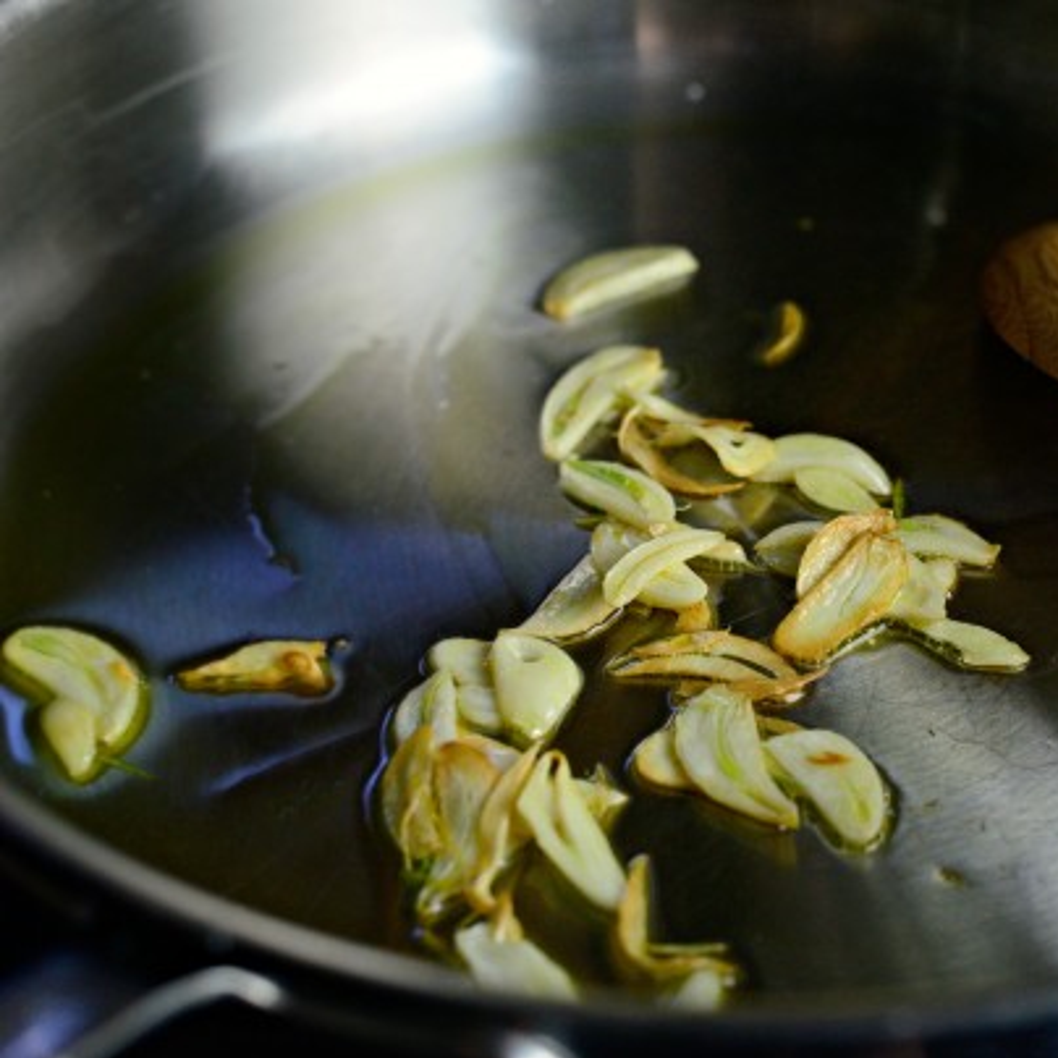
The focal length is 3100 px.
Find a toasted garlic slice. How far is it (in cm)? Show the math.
Location: (713, 666)
Edge pixels: (616, 656), (820, 676)
Apparent span = sqrt((820 - 616)^2 + (676 - 656)^2) = 205 px
True span ≈ 2.6 cm
Distance from the camera = focal length * true span / apparent span = 3100 * 2.6 / 205 = 39.3 cm
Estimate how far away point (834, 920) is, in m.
0.366
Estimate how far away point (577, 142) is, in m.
0.496
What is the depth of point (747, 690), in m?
0.388
